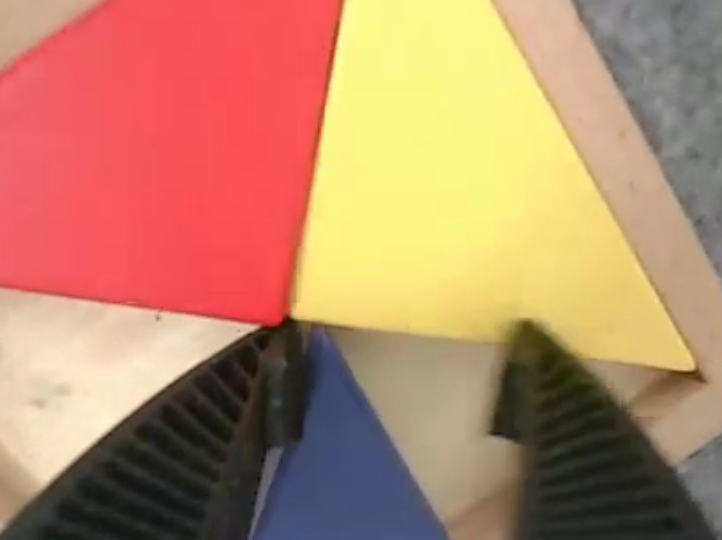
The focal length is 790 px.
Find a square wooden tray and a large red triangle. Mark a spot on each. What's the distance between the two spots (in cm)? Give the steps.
Square wooden tray: at (583, 45), depth ≈ 11.7 cm
Large red triangle: at (122, 166), depth ≈ 10.9 cm
Offset in the image plane ≈ 6.7 cm
Depth offset = 11.7 - 10.9 = 0.8 cm
Distance = √(offset in the image plane² + depth offset²) = √(6.7² + 0.8²) = 6.7 cm
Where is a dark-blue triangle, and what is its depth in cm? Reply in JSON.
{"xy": [334, 503], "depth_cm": 13.3}
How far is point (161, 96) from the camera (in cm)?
10.7
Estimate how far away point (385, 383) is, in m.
0.131
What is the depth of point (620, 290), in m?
0.128
